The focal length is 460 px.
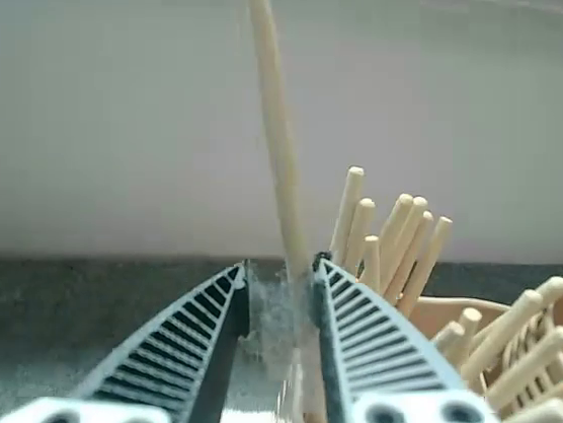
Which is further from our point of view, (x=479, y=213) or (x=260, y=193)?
(x=479, y=213)

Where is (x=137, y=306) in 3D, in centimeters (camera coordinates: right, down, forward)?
(-10.7, 7.0, 33.9)

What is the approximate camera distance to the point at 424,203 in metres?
0.156

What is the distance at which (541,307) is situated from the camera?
141 mm

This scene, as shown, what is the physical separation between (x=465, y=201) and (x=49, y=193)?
1.073 feet

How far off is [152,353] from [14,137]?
0.255 m

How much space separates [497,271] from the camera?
17.67 inches

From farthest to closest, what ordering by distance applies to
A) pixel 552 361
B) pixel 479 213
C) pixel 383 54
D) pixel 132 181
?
1. pixel 479 213
2. pixel 132 181
3. pixel 383 54
4. pixel 552 361

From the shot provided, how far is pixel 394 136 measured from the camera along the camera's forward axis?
33.5 cm

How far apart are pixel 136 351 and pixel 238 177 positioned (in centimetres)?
24.9

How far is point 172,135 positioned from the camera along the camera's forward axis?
306 mm

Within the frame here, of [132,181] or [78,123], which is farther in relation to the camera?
[132,181]

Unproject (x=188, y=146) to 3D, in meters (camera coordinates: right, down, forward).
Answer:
(-0.064, -0.045, 0.313)

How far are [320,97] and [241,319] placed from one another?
0.213 meters

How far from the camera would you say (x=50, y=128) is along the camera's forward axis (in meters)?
0.289

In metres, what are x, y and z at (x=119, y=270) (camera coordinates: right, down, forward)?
(-0.128, 0.047, 0.362)

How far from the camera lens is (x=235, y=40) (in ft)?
0.881

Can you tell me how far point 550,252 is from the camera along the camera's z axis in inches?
17.91

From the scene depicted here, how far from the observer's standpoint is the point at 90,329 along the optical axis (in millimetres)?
317

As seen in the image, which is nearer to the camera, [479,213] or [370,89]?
[370,89]

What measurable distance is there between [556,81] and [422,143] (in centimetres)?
9.7

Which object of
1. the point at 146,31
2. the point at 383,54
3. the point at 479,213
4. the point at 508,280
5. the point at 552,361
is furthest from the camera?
the point at 508,280

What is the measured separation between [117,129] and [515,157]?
11.86 inches
